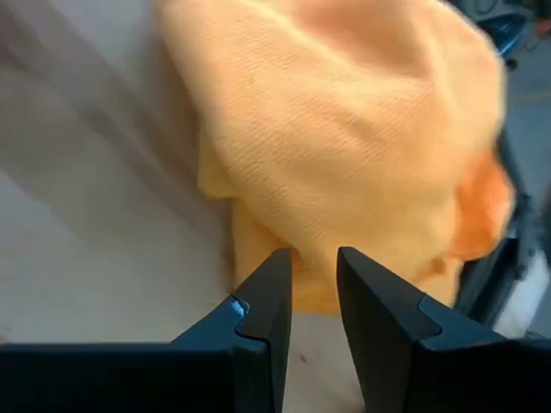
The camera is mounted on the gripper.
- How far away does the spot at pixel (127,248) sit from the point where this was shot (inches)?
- 6.8 inches from the camera.
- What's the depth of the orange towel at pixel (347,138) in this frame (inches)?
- 6.0 inches, roughly.
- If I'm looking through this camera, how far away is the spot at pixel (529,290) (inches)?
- Approximately 16.0 inches.
